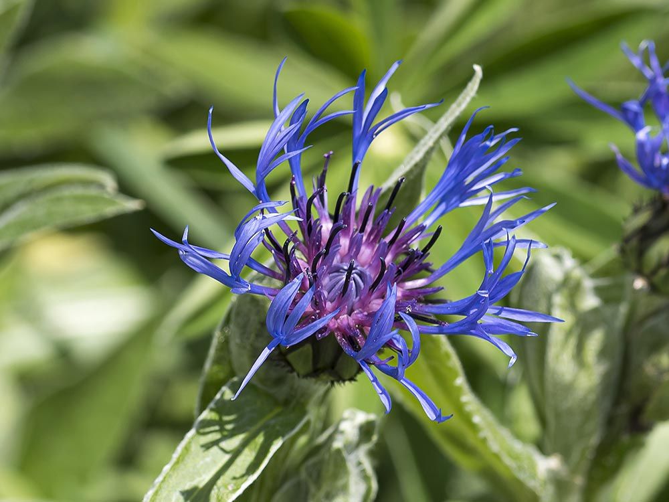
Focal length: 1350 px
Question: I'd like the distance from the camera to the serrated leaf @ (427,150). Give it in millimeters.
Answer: 205 millimeters

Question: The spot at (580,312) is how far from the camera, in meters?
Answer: 0.235 meters

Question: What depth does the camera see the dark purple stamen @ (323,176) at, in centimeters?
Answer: 20.9 centimeters

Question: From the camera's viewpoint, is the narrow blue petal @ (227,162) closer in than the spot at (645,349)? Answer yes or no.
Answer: Yes

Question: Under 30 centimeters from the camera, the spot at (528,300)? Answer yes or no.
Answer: Yes

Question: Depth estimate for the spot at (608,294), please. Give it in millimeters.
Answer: 237 millimeters

